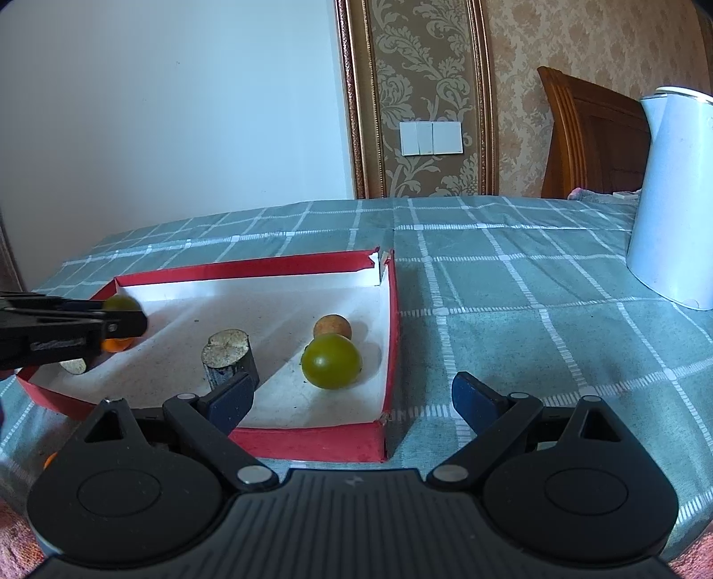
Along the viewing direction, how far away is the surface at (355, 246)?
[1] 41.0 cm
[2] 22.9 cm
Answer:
[1]
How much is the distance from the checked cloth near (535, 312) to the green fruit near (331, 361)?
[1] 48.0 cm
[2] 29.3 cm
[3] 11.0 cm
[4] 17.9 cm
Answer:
[4]
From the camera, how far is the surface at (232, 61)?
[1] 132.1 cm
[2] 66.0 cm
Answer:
[2]
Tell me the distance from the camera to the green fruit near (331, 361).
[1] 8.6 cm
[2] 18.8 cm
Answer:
[2]
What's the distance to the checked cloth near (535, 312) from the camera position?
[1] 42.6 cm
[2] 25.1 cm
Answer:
[2]
